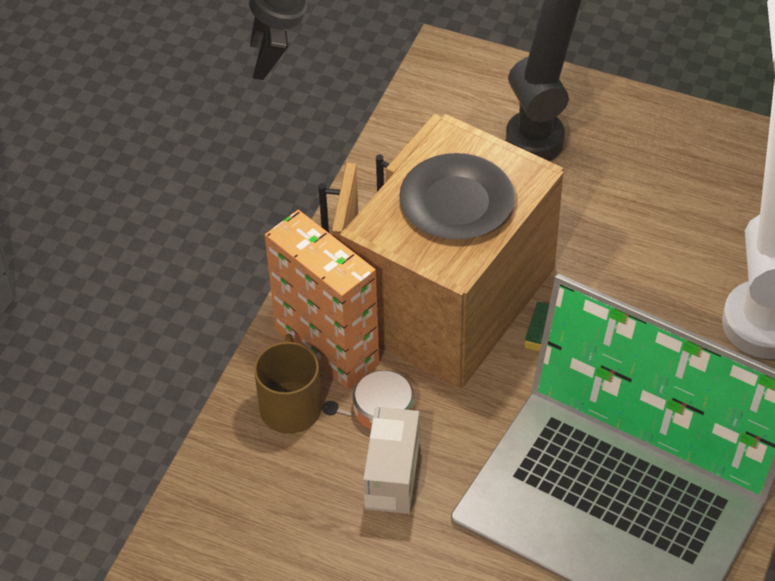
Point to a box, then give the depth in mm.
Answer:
(324,297), 2317 mm

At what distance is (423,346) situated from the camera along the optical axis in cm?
241.5

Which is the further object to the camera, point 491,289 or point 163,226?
point 163,226

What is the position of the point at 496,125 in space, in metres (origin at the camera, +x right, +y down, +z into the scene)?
(0.172, -0.259, 2.748)

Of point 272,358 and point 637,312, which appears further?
point 272,358

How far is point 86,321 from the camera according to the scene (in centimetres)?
361.9

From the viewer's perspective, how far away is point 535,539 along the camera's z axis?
2271 mm

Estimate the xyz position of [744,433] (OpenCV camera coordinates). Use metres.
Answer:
(0.461, 0.185, 2.254)

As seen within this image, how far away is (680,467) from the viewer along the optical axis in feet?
7.67

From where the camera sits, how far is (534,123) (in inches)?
104.35

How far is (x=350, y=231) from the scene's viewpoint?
2.34 metres

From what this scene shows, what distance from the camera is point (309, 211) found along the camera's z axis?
379.6cm

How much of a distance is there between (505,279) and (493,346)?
0.13 metres

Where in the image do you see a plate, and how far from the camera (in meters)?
[456, 196], 2.373 meters

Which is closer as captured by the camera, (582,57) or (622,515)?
(622,515)

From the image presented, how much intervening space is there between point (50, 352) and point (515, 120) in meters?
1.30

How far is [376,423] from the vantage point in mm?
2313

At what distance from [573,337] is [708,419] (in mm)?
206

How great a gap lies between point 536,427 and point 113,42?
2101 mm
